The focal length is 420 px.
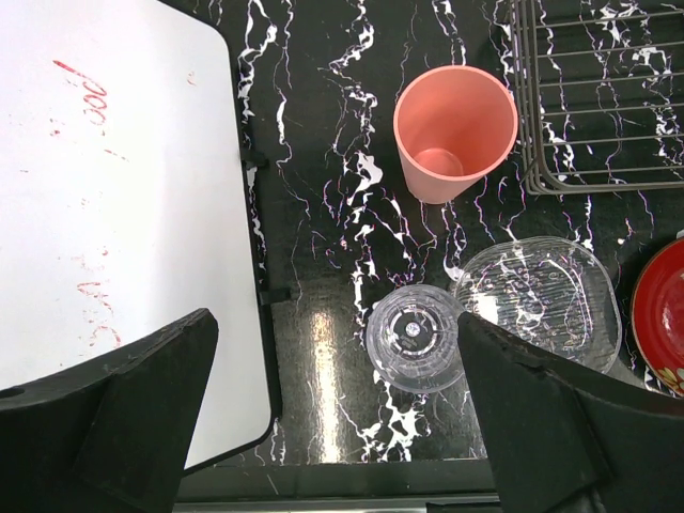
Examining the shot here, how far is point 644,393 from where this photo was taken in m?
0.07

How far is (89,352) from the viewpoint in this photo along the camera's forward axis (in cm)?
28.3

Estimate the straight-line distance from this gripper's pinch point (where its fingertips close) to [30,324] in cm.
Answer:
22.5

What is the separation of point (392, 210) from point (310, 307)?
0.424 feet

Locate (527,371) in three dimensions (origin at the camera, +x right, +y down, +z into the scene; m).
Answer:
(0.042, 0.025, 0.094)

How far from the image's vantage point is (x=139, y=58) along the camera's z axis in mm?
352

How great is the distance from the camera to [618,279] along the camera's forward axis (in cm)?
39.5

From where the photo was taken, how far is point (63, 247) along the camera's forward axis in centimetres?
28.2

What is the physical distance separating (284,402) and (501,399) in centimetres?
34.1

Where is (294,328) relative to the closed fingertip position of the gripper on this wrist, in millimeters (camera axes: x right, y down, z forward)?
(-48, 50, 274)

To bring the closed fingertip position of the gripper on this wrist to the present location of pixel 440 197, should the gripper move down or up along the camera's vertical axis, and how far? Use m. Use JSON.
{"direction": "up", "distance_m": 0.076}

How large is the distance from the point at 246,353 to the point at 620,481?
0.35m

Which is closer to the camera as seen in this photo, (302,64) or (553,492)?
(553,492)

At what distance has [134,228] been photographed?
0.32 metres

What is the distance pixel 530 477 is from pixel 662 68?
485 millimetres

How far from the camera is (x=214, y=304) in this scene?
366 millimetres

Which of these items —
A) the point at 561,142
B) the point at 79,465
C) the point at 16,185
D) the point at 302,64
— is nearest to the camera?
the point at 79,465

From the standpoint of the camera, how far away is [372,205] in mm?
427

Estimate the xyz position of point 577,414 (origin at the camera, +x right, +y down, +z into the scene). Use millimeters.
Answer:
(42, 28, 75)

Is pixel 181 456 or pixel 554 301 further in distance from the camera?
pixel 554 301

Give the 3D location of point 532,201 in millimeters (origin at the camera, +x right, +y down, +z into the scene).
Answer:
(188, -59, 411)

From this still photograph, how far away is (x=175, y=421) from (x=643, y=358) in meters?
0.41

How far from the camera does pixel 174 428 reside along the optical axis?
110mm

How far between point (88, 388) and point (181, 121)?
1.149 ft

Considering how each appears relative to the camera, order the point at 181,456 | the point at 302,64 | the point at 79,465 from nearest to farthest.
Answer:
the point at 79,465 < the point at 181,456 < the point at 302,64

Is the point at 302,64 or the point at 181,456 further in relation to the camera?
the point at 302,64

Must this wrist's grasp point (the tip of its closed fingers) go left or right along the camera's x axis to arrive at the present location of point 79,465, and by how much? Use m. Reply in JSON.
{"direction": "left", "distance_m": 0.043}
